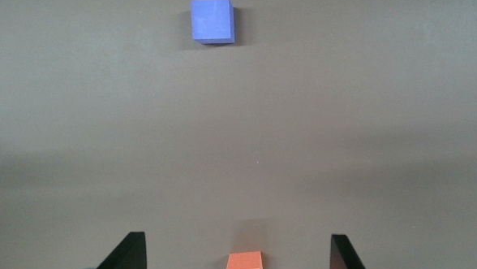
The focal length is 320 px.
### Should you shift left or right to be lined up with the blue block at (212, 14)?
left

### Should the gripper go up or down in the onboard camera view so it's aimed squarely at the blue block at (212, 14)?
up

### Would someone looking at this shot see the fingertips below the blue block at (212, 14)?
yes

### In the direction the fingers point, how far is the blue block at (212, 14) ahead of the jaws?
approximately 34.2 cm

